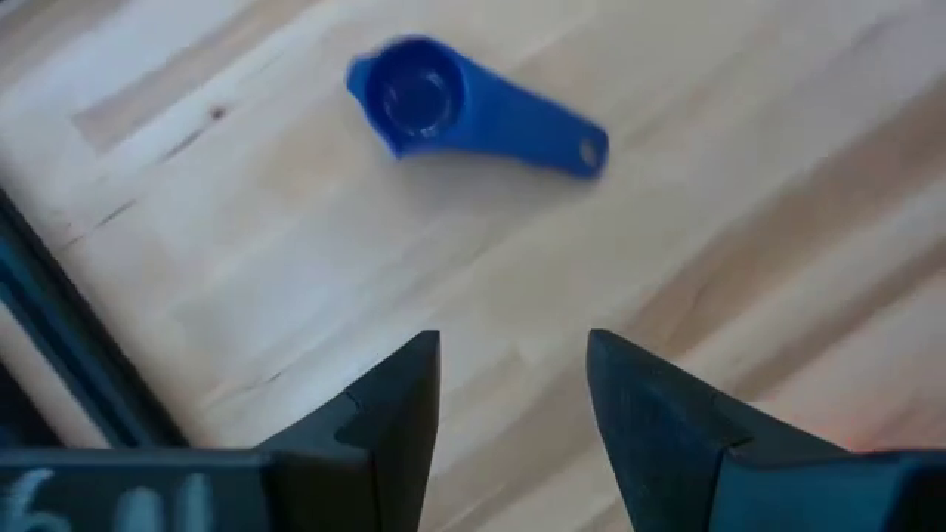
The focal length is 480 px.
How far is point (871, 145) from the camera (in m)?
0.26
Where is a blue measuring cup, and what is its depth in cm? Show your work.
Pixel: (472, 114)
Edges: (347, 89), (585, 118)
Apparent span = sqrt((585 - 347)^2 + (118 - 89)^2) = 240 px
Actual span: about 12.0 cm
Depth = focal length * actual span / apparent span = 480 * 12.0 / 240 = 24.0 cm
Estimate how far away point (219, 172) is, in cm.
25.4
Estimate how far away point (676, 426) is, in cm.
6.9
